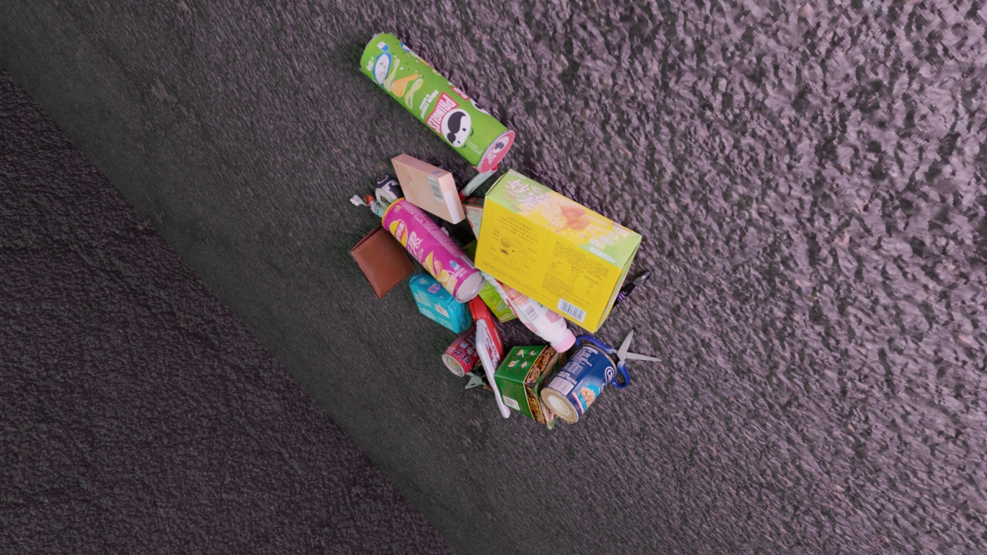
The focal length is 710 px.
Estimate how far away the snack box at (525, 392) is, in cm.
126.4
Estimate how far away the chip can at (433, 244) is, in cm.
121.9
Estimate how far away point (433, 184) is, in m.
1.143
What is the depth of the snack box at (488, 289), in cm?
125.2
